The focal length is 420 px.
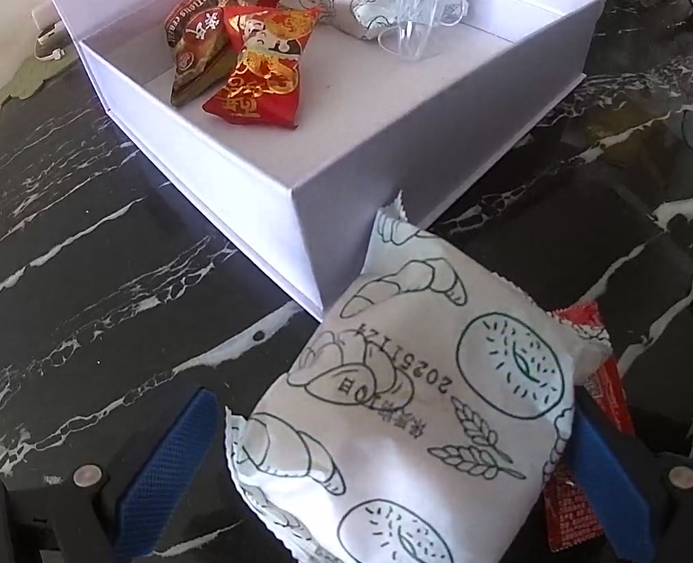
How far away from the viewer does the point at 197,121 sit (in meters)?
0.207

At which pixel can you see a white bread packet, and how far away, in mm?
(406, 442), 79 mm

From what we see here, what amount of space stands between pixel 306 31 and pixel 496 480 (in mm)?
204

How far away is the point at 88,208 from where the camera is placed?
0.613 ft

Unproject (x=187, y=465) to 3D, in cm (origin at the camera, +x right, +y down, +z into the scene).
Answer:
(-4.1, 4.6, 9.3)

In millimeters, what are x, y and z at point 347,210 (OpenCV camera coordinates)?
(0, -19, 113)

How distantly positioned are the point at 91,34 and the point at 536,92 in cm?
25.8

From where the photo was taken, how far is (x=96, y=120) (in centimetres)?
23.4

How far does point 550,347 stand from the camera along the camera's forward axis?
8.8cm

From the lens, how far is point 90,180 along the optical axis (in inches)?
7.84

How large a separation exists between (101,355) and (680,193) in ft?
0.897

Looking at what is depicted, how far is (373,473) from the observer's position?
7.8cm

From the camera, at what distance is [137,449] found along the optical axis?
80mm

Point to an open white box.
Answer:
(331, 128)

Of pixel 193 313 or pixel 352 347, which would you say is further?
pixel 193 313

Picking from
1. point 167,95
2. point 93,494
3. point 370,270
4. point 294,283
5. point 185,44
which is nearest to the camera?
point 93,494

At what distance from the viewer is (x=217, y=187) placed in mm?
134

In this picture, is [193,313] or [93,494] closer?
[93,494]

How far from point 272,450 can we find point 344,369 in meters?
0.023

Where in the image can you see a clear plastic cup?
(416,12)
